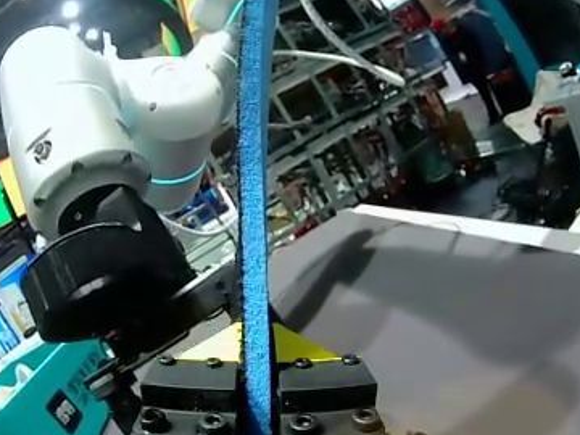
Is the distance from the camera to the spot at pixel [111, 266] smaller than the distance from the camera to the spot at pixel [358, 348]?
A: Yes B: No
A: Yes
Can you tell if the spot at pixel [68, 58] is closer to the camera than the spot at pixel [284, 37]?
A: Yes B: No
A: Yes
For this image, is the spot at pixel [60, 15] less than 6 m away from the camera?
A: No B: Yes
B: Yes
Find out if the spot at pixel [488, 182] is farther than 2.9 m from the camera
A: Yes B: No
B: No
